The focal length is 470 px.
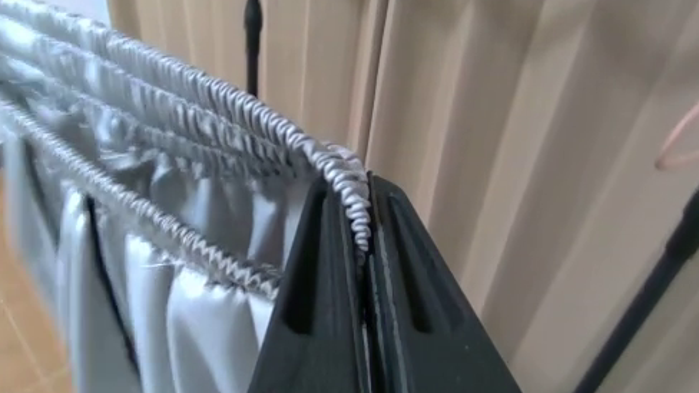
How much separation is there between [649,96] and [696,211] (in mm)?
262

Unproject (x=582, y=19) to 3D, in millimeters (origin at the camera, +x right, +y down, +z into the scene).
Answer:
(338, -257, 702)

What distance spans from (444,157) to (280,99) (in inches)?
17.52

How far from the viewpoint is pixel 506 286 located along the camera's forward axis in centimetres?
97.9

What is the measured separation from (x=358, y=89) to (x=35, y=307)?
0.986 meters

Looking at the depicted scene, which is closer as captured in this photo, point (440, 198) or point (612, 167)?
point (612, 167)

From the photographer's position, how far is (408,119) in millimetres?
944

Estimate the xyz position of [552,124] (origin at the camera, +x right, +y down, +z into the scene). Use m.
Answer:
(0.332, -0.118, 0.786)

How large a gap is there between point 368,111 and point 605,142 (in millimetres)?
448

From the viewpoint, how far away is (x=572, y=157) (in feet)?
2.565

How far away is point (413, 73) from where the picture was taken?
2.923ft

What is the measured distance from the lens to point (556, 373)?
995 millimetres

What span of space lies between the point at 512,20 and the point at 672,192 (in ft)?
1.145

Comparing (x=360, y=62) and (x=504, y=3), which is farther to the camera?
(x=360, y=62)

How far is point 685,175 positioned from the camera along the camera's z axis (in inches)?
27.26

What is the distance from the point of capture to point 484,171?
886 mm

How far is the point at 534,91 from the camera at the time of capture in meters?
0.786

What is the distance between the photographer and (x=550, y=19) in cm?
72.6

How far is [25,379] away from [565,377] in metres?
1.175

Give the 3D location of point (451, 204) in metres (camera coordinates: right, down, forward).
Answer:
(0.205, 0.016, 0.951)

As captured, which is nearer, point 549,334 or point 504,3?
point 504,3
